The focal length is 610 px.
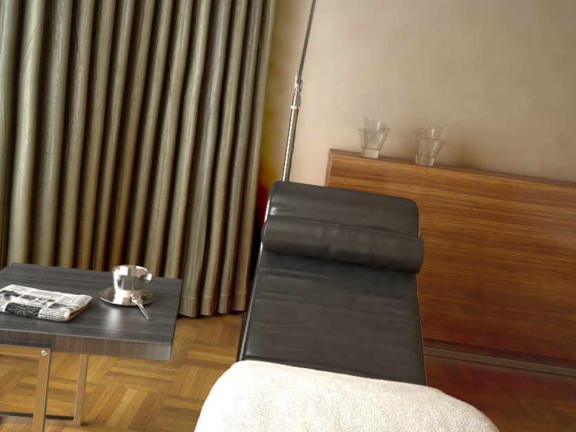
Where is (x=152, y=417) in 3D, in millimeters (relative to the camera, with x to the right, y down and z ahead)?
(-457, 677, 2086)

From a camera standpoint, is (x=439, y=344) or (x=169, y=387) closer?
(x=169, y=387)

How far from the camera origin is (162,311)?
1612mm

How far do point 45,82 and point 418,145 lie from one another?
1.69 metres

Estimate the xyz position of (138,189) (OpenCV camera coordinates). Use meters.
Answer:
(-0.68, -0.12, 2.72)

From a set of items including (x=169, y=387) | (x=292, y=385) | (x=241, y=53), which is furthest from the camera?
(x=241, y=53)

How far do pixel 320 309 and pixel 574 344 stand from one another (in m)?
1.57

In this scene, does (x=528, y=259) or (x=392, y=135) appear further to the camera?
(x=392, y=135)

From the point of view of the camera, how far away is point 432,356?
297 cm

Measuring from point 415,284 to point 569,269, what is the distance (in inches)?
43.8

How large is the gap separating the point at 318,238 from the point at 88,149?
3.43 feet

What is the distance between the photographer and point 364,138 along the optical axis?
9.56 ft

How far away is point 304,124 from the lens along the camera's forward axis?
3.23 m

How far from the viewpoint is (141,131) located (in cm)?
267

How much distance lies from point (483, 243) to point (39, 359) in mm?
2113

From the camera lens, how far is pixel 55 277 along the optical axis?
5.75 feet

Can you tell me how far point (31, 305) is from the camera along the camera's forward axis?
1473 mm

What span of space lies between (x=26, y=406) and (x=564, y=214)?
2.37 meters

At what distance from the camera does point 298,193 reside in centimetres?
230

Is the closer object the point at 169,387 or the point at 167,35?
the point at 169,387

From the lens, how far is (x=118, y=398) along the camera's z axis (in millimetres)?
2174

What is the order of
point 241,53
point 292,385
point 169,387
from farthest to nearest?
point 241,53 > point 169,387 > point 292,385

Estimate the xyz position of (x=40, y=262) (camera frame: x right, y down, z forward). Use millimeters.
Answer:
(-972, 184, 2383)
